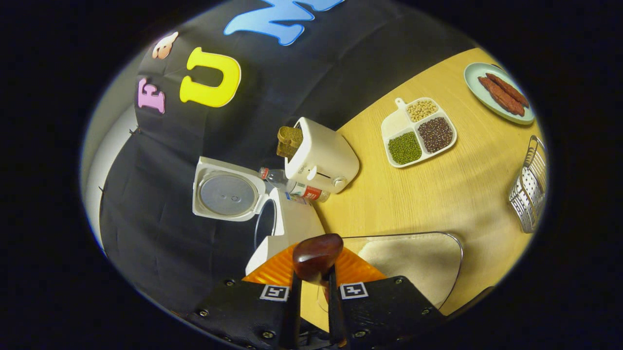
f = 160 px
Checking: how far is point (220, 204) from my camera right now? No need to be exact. 44 cm
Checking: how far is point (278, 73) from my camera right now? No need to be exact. 41 cm
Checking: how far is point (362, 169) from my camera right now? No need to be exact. 39 cm
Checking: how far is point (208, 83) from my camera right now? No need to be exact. 40 cm
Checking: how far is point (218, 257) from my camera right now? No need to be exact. 96 cm
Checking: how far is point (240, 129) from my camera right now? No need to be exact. 62 cm
